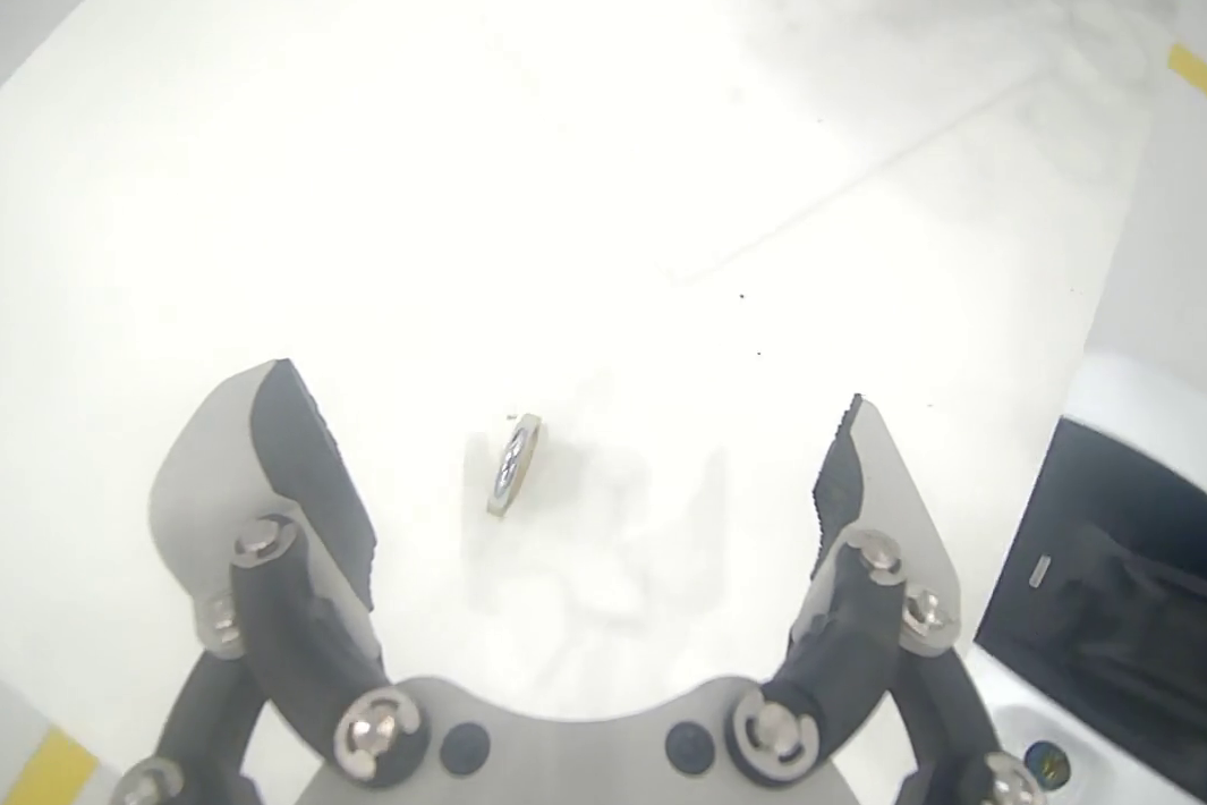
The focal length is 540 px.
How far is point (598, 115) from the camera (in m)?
0.29
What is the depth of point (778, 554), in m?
0.26
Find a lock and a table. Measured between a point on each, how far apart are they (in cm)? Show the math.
Lock: pixel (515, 464), depth: about 25.3 cm
Table: pixel (451, 117), depth: about 28.8 cm
Offset in the image plane: about 18.4 cm
Depth offset = 28.8 - 25.3 = 3.5 cm
Total distance = sqrt(offset in the image plane^2 + depth offset^2) = sqrt(18.4^2 + 3.5^2) = 18.7 cm
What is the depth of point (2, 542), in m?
0.23
